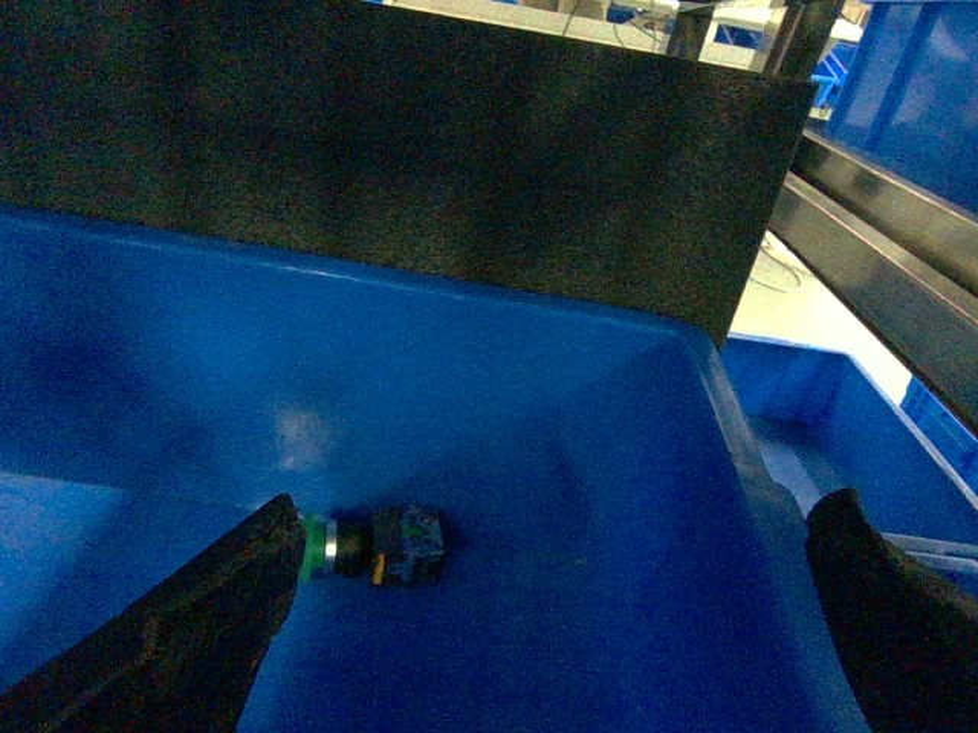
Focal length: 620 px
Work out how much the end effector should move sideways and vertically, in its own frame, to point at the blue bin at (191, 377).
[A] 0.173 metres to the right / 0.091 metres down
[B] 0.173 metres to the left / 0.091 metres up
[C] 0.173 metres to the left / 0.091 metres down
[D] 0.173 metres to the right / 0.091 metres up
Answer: C
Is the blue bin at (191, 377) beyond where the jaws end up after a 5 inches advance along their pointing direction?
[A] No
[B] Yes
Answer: B
